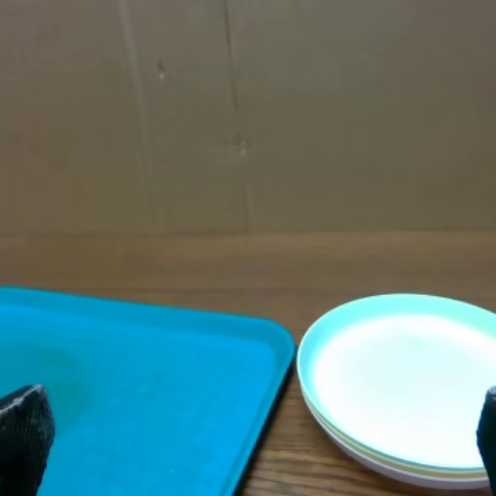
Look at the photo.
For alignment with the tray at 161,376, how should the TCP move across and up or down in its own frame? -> 89 mm left, 190 mm down.
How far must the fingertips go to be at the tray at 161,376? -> 311 mm.
